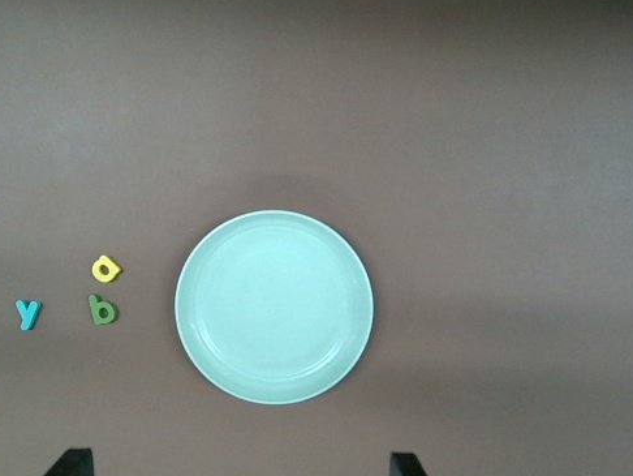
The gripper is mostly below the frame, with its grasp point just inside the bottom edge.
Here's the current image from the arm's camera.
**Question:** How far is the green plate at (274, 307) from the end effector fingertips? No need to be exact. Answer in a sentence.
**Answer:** The separation between the fingertips and the green plate at (274, 307) measures 36 cm.

